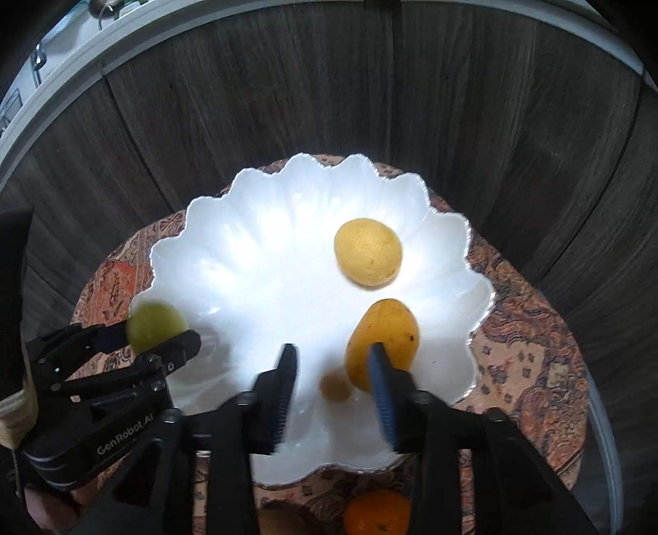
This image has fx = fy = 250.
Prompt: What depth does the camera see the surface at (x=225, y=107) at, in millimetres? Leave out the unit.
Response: 290

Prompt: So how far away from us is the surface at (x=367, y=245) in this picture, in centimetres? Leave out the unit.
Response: 19.4

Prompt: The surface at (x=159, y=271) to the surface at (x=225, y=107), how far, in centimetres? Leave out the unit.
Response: 26.9

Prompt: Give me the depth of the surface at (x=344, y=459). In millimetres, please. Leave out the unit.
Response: 116

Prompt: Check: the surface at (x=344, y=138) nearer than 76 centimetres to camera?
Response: Yes

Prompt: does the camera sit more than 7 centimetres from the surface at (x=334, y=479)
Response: Yes

